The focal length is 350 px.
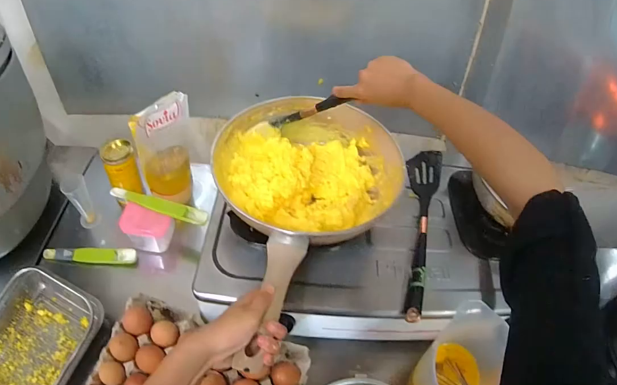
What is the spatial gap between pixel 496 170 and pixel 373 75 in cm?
21.6

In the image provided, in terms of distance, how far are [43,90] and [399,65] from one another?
980mm

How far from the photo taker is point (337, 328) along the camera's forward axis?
517 mm

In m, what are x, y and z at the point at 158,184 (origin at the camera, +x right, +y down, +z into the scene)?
(-0.310, -0.017, 0.680)

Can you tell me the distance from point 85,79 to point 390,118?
0.872 meters

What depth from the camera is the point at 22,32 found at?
639mm

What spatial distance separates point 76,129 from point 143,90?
0.328 meters

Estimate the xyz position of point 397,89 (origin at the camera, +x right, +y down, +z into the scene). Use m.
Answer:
(0.118, -0.128, 0.422)

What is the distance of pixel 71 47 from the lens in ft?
2.326

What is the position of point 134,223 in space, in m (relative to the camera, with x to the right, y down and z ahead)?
(-0.319, 0.059, 0.588)

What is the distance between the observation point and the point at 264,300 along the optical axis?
1.164ft

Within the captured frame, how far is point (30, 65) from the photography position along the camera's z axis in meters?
0.715

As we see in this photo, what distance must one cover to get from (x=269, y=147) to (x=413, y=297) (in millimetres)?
348

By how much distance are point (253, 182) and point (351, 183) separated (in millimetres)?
165

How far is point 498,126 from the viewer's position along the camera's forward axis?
0.979 feet

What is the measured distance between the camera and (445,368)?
48.9 centimetres

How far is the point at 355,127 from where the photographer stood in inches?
26.12

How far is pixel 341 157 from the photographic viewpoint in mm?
609
